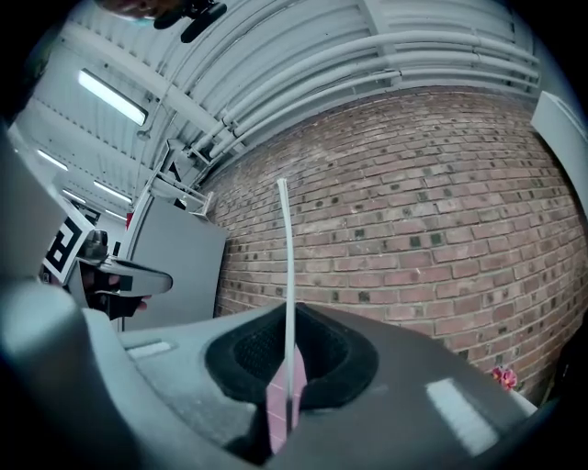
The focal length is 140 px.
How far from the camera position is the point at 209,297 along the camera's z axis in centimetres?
70.8

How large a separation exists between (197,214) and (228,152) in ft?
4.679

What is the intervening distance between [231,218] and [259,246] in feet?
1.448

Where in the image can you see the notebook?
(290, 294)

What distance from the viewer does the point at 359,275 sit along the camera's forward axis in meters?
0.466

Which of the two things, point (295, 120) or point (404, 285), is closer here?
point (404, 285)

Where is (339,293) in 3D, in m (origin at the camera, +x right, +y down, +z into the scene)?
(0.168, 0.217, 0.483)

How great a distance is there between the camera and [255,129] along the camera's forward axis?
1.096 m

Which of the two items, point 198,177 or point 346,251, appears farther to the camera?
point 198,177

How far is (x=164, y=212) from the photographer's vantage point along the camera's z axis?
0.542 meters

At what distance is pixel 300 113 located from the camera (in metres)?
1.014

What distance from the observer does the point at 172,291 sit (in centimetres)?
53.3

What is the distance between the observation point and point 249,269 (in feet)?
2.495

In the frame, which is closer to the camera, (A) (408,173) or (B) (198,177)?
(A) (408,173)

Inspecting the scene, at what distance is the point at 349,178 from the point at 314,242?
35.5 centimetres

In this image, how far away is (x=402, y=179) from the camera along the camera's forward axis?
18.93 inches

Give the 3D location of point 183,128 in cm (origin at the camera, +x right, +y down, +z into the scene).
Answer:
(-150.9, -146.1, 130.6)

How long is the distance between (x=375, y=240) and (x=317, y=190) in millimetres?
379
